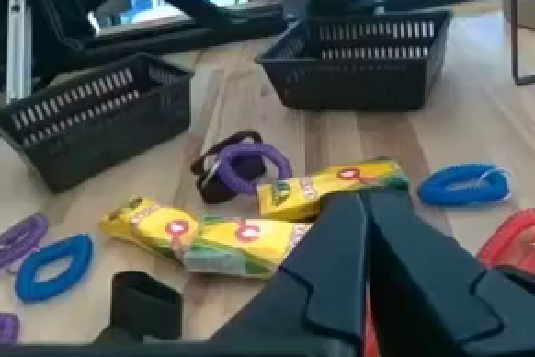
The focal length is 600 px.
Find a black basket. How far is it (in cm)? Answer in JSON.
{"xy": [344, 63], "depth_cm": 48.7}
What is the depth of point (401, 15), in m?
0.562
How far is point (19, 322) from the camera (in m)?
0.344
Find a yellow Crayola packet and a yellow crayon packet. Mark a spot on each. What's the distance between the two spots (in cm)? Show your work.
Yellow Crayola packet: at (291, 197), depth ≈ 38.4 cm
Yellow crayon packet: at (241, 249), depth ≈ 33.5 cm
Offset in the image plane ≈ 3.4 cm
Depth offset = 38.4 − 33.5 = 4.9 cm
Distance = √(offset in the image plane² + depth offset²) = √(3.4² + 4.9²) = 6.0 cm
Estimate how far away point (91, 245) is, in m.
0.394
